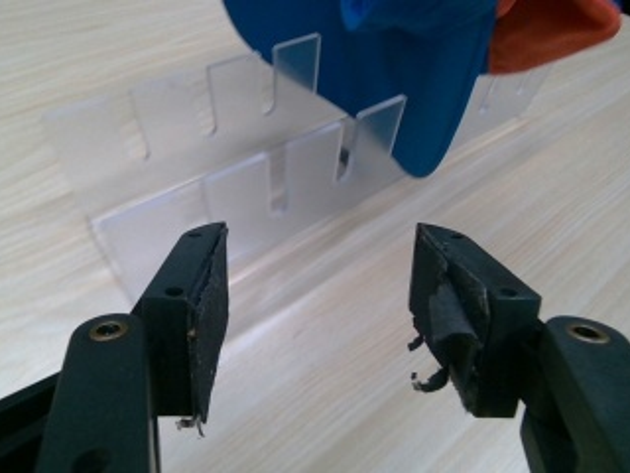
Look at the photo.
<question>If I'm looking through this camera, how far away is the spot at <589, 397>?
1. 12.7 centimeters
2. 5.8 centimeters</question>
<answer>2</answer>
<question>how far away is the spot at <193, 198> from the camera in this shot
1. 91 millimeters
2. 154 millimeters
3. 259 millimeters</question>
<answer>2</answer>
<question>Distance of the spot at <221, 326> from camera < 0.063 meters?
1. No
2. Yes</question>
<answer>1</answer>
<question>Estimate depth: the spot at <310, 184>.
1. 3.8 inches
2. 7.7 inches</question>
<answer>2</answer>
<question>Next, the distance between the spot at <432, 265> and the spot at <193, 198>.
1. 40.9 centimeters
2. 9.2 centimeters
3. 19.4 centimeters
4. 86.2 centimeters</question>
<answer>2</answer>
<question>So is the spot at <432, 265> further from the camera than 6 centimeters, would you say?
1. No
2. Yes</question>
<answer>2</answer>
